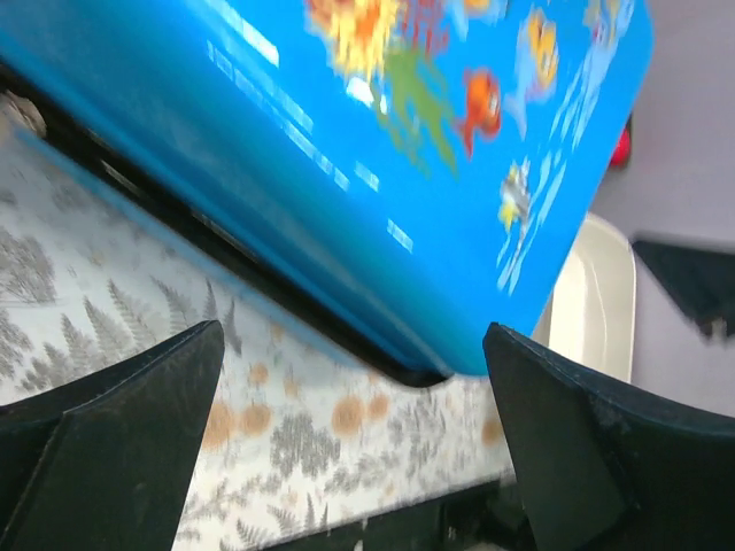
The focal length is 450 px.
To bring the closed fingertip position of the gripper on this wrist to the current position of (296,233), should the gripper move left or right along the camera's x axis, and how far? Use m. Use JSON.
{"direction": "left", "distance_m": 0.028}

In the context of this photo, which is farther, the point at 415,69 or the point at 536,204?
the point at 536,204

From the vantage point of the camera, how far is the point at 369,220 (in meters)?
0.207

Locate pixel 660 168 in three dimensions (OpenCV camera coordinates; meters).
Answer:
(0.511, -0.188, 0.751)

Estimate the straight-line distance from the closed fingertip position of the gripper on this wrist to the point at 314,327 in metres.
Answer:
0.158

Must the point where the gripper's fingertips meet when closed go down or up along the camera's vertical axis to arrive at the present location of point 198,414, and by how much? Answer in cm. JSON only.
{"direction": "down", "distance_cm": 2.1}

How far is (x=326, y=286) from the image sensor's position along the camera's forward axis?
0.265 m

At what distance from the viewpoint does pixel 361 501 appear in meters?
0.475

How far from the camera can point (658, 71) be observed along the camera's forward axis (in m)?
0.768

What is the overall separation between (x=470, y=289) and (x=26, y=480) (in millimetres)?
229

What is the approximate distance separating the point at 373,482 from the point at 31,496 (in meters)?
0.468

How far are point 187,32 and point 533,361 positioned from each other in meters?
0.153

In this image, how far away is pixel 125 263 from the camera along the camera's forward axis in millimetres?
329

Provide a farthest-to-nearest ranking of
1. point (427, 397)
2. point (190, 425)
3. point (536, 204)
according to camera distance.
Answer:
1. point (427, 397)
2. point (536, 204)
3. point (190, 425)

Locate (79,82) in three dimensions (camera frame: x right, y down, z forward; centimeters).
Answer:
(-11.4, -8.1, 18.1)

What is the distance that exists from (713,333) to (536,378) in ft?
1.038

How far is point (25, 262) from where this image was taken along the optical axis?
0.291 meters

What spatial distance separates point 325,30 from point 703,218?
0.762 m

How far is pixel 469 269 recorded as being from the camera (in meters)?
0.258

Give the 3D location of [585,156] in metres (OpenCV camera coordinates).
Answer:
(0.171, -0.093, 0.338)

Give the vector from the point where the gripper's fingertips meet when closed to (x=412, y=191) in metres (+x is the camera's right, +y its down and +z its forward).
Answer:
(0.028, -0.061, 0.072)

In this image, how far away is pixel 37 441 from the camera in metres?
0.064

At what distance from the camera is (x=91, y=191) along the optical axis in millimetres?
314

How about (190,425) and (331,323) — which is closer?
(190,425)

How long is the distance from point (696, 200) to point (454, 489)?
591 mm

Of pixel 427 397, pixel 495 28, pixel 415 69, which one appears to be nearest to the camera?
pixel 415 69

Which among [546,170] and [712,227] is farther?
[712,227]
